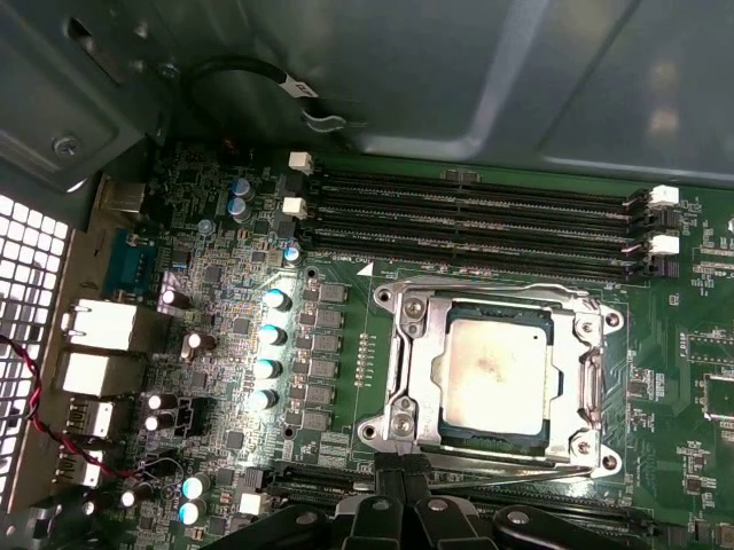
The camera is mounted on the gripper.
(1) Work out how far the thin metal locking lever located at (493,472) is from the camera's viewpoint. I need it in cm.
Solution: Approx. 17.5 cm.
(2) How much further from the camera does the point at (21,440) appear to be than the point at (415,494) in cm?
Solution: Approx. 3.3 cm.
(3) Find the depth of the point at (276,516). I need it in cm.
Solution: Approx. 9.8 cm.
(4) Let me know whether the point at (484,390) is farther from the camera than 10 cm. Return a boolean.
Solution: True
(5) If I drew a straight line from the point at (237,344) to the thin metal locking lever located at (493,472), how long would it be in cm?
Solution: Approx. 11.5 cm.
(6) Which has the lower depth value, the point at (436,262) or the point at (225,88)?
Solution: The point at (225,88).
